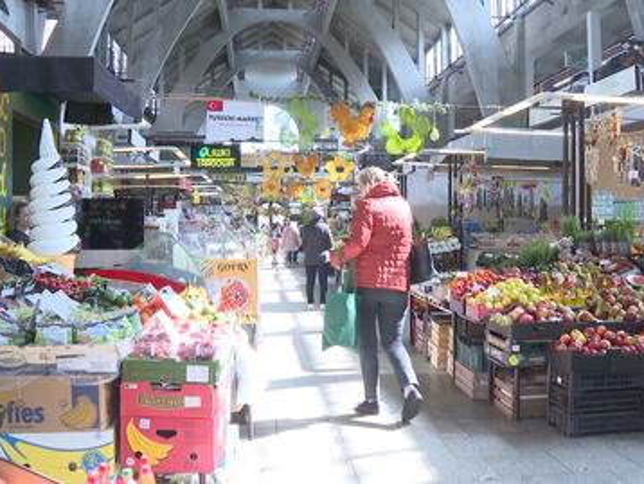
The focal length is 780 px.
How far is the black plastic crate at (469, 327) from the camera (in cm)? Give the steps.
Edges: (454, 326), (484, 336)
Actual size: about 24.6 cm
Apparent size = sqrt((484 - 454)^2 + (336 - 326)^2) = 32 px
Distance from the camera = focal length * actual size / apparent size = 780 * 24.6 / 32 = 599.6 cm
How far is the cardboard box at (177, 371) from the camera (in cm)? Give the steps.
Edges: (120, 370), (220, 373)
Actual size: about 40.0 cm
Apparent size = sqrt((220 - 120)^2 + (373 - 370)^2) = 100 px
Distance from the camera = focal length * actual size / apparent size = 780 * 40.0 / 100 = 312.0 cm
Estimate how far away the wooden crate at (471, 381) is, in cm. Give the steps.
Edges: (455, 362), (487, 399)
Actual size: about 35.8 cm
Apparent size = sqrt((487 - 455)^2 + (399 - 362)^2) = 49 px
Distance from the camera = focal length * actual size / apparent size = 780 * 35.8 / 49 = 569.9 cm
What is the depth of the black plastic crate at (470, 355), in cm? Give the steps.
Edges: (457, 340), (486, 370)
Actual size: about 31.0 cm
Apparent size = sqrt((486 - 457)^2 + (370 - 340)^2) = 42 px
Distance from the camera = focal length * actual size / apparent size = 780 * 31.0 / 42 = 575.7 cm
